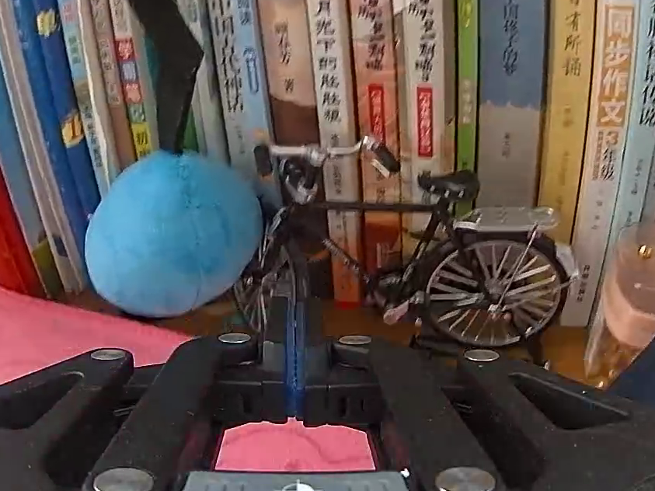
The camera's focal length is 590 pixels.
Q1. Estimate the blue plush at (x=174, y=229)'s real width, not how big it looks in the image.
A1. My estimate is 0.064 meters.

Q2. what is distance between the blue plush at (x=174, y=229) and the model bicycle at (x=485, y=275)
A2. Around 0.129 meters.

